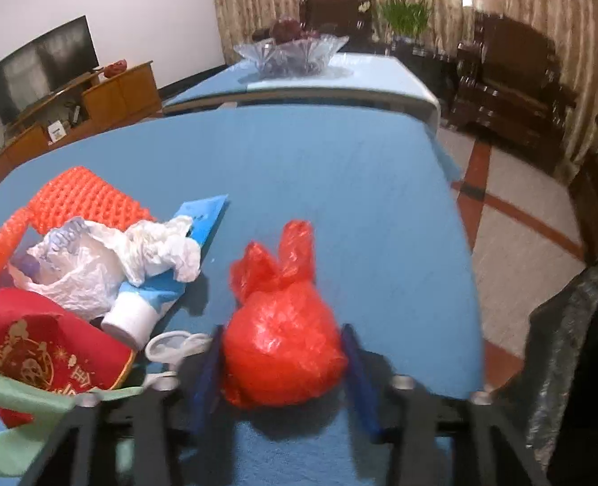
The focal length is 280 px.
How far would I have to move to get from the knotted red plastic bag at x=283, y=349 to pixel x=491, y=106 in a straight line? approximately 1.860m
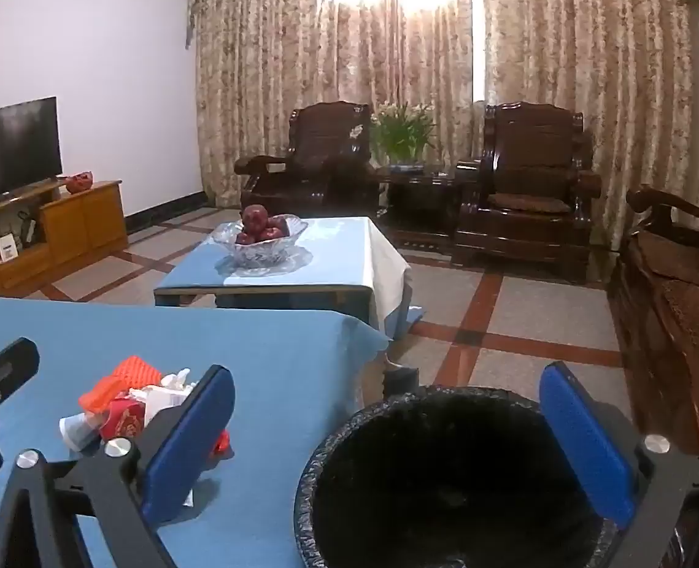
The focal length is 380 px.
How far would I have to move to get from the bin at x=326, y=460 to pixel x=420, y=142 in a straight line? approximately 2.206m
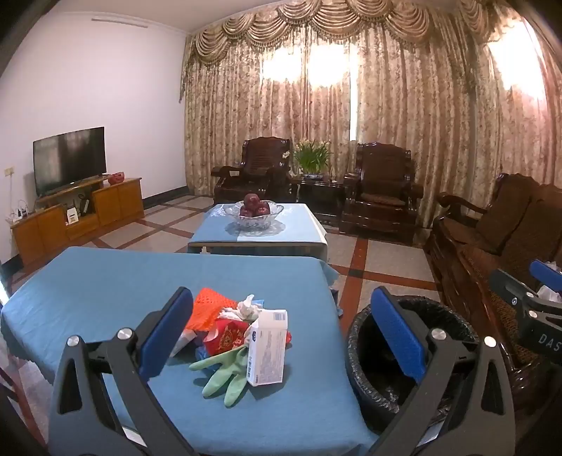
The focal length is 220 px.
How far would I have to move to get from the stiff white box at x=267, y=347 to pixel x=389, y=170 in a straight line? approximately 2.557m
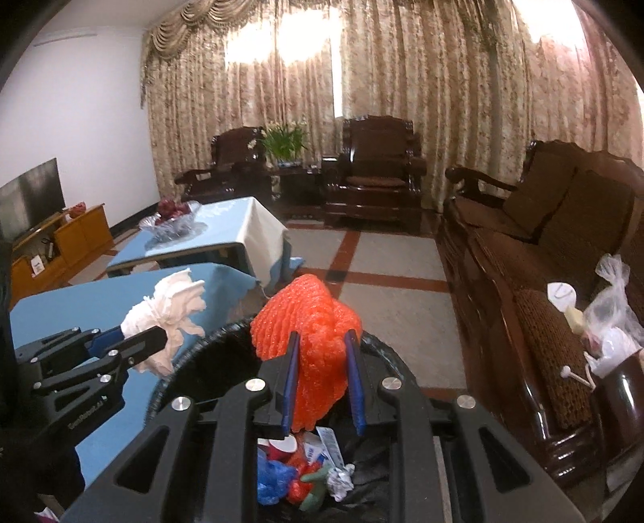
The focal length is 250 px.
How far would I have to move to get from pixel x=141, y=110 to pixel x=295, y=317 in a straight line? approximately 4.565m
